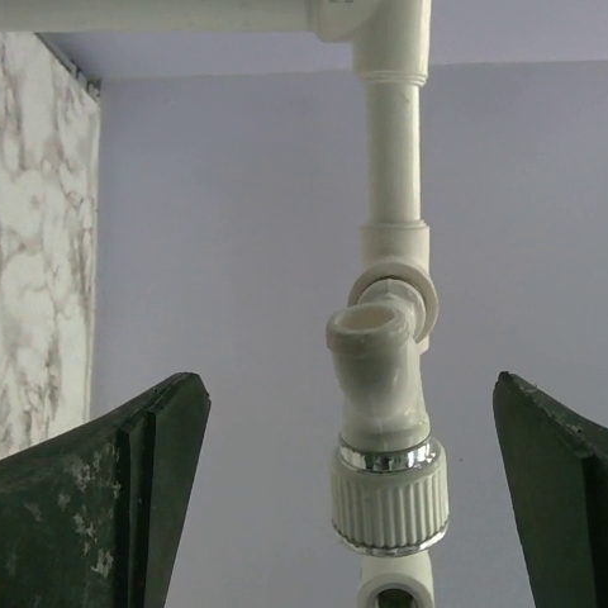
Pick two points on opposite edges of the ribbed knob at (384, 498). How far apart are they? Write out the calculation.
Real size ≈ 3.4 cm
Endpoints: (333, 503), (448, 494)
Apparent size = √((448 - 333)² + (503 - 494)²) = 115 px
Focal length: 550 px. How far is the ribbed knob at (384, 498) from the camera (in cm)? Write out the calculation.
Depth = focal length · real size / apparent size = 550 · 3.4 / 115 = 16.3 cm
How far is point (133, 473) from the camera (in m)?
0.102
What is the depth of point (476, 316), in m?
0.741
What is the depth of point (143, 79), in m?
0.813
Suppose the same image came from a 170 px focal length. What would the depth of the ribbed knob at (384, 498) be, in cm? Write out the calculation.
Depth = focal length · real size / apparent size = 170 · 3.4 / 115 = 5.0 cm
